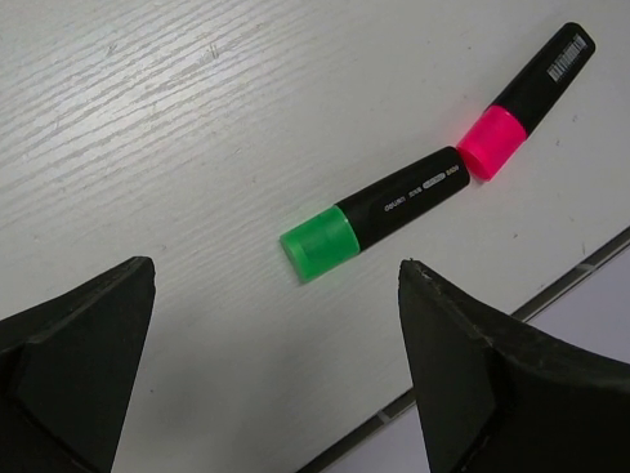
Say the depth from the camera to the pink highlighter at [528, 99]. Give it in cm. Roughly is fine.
About 27 centimetres
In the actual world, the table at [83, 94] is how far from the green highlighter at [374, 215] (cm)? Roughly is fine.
About 15 centimetres
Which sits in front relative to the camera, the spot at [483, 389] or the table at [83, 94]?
The spot at [483, 389]
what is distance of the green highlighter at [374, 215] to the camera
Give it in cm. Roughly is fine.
About 25 centimetres
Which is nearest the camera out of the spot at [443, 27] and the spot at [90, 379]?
The spot at [90, 379]
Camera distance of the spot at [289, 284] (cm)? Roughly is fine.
About 26 centimetres
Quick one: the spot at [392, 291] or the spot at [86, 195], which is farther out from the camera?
The spot at [392, 291]
